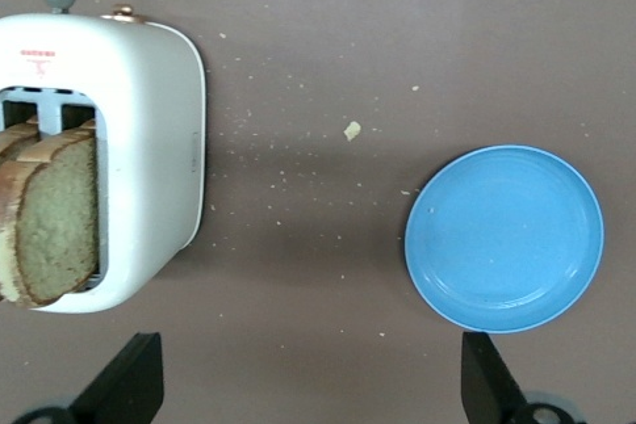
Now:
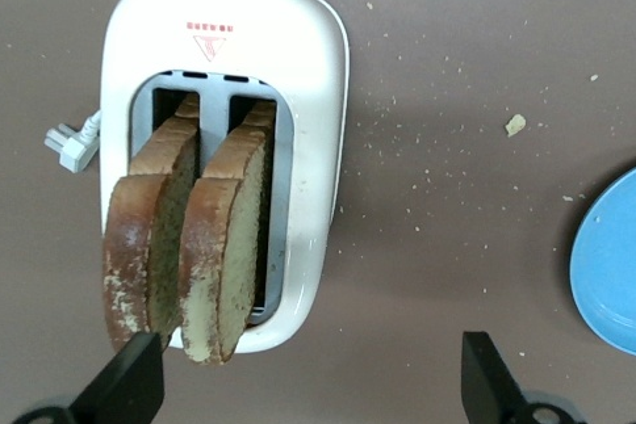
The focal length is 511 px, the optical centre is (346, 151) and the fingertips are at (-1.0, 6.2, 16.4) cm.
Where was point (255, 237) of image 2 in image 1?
[87, 215]
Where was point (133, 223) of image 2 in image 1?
out of view
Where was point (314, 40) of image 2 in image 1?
[118, 60]
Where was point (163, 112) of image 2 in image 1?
[14, 119]
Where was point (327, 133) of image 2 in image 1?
[138, 131]
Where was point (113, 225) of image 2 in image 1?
out of view
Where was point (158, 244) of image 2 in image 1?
out of view
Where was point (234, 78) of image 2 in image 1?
[62, 91]
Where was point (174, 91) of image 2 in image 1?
[18, 102]
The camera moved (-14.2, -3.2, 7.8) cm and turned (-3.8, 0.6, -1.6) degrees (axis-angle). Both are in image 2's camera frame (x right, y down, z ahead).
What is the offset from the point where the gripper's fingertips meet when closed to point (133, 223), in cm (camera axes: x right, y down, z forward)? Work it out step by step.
In image 1: out of view, so can't triangulate
Depth ≈ 21.4 cm
Right of the camera = (x − centre x) × depth ÷ focal length = (133 − 346) × 21.4 ÷ 511 = -8.9 cm
Down from the camera = (y − centre y) × depth ÷ focal length = (223 − 151) × 21.4 ÷ 511 = 3.0 cm
From the fingertips = (right, down, depth) − fingertips = (-8.9, 3.0, 21.4) − (-1.0, 6.2, 16.4) = (-7.9, -3.2, 5.0) cm
Between the fingers? no
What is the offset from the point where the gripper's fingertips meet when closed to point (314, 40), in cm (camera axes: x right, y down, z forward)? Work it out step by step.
In image 1: (118, 60)
Lens distortion: small
Without the rotation = (118, 60) rotated by (3.8, -0.6, 1.6) degrees = (111, 17)
Disparity in x = 111 − 314 = -203 px
Pixels from centre = 111 − 346 = -235 px
Depth = (focal length × move right − pixels from centre × move ahead) ÷ disparity = (511 × (-14.2) − (-235) × 7.8) ÷ (-203) = (-7256.2 − (-1833)) ÷ (-203) = -5423.2 ÷ (-203) = 26.7 cm
Right of the camera = (x − centre x) × depth ÷ focal length = (314 − 346) × 26.7 ÷ 511 = -1.7 cm
Down from the camera = (y − centre y) × depth ÷ focal length = (40 − 151) × 26.7 ÷ 511 = -5.8 cm
From the fingertips = (right, down, depth) − fingertips = (-1.7, -5.8, 26.7) − (-1.0, 6.2, 16.4) = (-0.7, -12.0, 10.3) cm
Between the fingers? no
